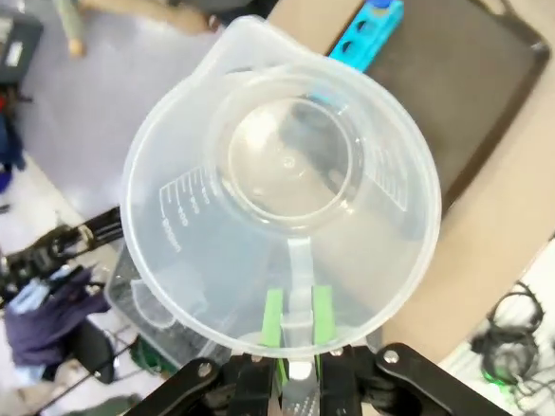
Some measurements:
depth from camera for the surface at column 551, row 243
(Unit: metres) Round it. The camera is 0.55 m from the surface at column 551, row 243.
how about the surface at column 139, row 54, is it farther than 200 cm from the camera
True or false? false
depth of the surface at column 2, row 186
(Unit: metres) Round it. Somewhere near 2.17 m.
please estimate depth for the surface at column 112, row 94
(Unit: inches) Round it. Its depth is about 68 in.
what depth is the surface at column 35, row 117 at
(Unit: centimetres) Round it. It's 201 cm away.
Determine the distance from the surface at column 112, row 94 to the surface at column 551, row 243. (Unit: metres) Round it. Close to 2.04 m.
